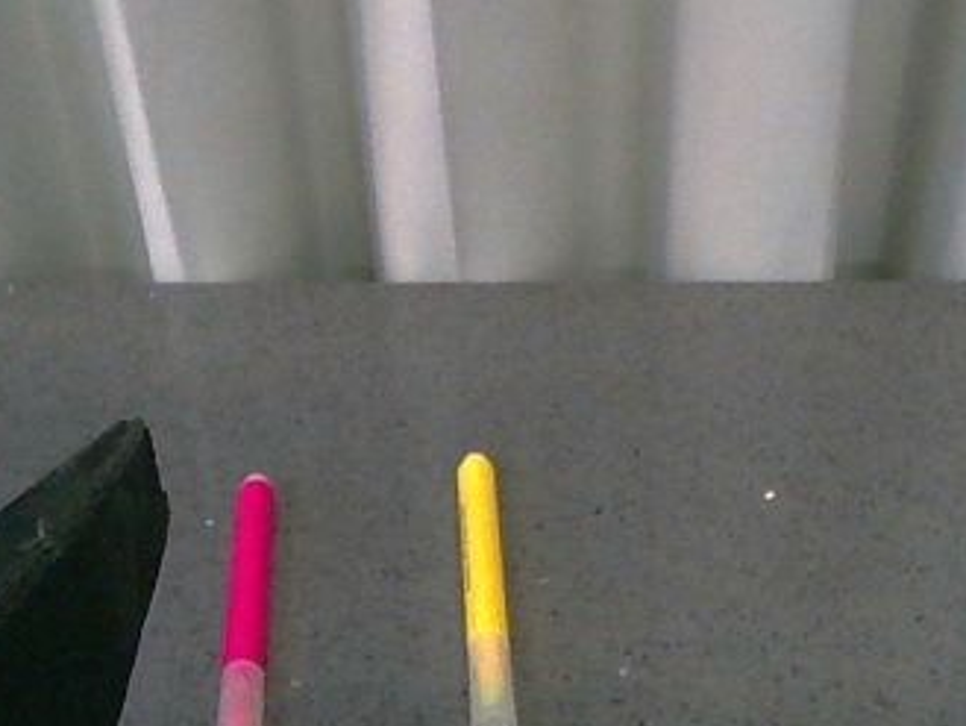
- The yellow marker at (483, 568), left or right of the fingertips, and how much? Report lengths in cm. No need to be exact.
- left 3 centimetres
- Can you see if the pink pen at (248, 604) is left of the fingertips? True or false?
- true
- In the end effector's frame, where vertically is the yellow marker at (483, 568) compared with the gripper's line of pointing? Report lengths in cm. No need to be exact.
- down 28 centimetres
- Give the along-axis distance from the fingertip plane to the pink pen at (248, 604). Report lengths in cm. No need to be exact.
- roughly 23 centimetres
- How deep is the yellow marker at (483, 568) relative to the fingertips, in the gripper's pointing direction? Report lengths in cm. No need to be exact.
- roughly 25 centimetres
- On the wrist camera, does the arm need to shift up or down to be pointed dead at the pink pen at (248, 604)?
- down
